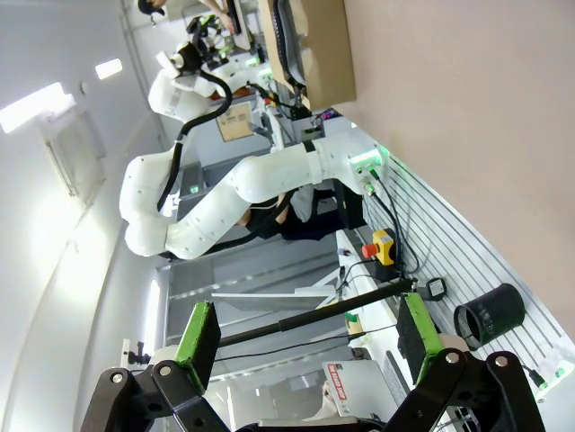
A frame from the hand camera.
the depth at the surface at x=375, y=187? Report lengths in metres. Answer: 0.850 metres.
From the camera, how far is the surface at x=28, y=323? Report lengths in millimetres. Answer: 1453 millimetres.
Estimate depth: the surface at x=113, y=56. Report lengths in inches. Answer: 150.7 inches.
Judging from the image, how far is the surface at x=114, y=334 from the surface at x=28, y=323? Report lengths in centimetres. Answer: 96.1 centimetres.
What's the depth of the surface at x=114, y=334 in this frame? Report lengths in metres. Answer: 2.350 metres.
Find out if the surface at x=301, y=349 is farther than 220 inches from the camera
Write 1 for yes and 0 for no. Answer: 0
